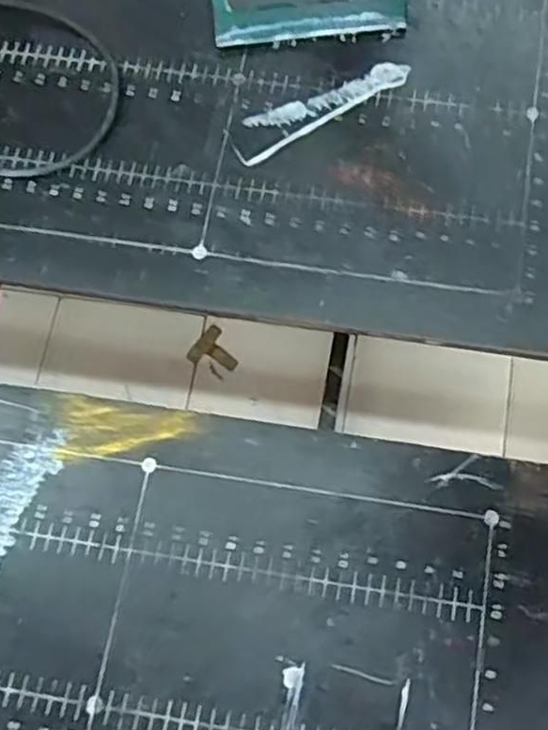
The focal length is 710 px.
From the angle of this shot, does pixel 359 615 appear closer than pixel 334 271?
Yes

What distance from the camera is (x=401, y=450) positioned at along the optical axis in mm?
516

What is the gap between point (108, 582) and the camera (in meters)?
0.530

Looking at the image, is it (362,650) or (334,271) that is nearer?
(362,650)

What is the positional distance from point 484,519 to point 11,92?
52.9cm

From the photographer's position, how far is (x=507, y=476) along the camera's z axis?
50.1 centimetres

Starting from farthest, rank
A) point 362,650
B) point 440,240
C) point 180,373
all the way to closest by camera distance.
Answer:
point 180,373 > point 440,240 > point 362,650

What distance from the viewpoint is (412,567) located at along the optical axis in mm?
501

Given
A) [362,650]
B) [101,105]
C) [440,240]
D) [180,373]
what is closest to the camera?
[362,650]

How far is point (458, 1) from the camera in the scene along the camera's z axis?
58.8 cm

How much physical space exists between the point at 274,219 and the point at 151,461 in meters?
0.210

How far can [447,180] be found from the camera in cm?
55.6

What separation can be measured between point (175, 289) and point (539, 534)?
330 mm

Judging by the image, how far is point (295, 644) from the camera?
502mm

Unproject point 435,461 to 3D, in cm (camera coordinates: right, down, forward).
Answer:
(12.0, 6.8, 51.0)

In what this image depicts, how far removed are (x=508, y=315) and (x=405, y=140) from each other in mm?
168

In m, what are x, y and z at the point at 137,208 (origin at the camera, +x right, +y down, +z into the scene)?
(-0.107, -0.131, 0.593)

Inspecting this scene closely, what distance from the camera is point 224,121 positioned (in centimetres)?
59.6

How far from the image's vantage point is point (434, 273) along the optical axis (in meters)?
0.544

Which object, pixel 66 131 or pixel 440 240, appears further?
pixel 66 131

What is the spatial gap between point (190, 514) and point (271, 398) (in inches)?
35.59

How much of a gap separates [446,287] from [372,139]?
140 millimetres

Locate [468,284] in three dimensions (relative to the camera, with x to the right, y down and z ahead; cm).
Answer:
(15.4, -6.5, 53.9)
